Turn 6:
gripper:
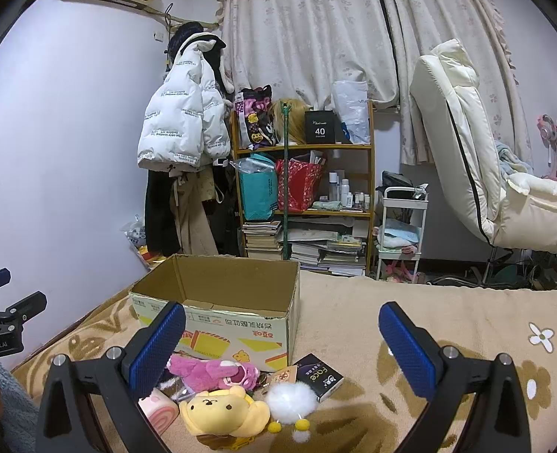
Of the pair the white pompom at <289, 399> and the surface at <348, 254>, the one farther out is the surface at <348, 254>.
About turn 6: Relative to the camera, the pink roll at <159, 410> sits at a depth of 17.6 centimeters.
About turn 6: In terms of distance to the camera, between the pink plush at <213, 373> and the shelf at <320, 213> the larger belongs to the shelf.
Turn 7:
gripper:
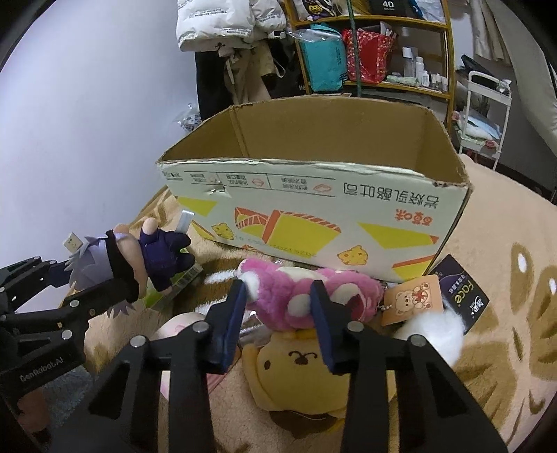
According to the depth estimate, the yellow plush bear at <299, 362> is 11.1 centimeters from the camera.
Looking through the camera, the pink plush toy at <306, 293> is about 12.2 centimeters away.
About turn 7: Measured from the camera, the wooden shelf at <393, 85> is 65.5 centimeters away.
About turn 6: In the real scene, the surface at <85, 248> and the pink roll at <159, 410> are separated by 113.1 centimeters, point to point.
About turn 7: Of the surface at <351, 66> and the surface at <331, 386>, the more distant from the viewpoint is the surface at <351, 66>.
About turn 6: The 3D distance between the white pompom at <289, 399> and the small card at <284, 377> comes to 4.3 centimeters.
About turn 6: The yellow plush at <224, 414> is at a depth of 17.8 centimeters.
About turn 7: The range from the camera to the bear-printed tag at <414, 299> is 13.1 centimeters.
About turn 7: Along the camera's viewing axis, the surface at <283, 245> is 18.8 centimeters out.
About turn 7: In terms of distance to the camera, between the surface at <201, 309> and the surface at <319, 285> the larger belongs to the surface at <201, 309>.
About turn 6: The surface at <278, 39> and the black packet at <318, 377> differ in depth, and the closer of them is the black packet at <318, 377>.
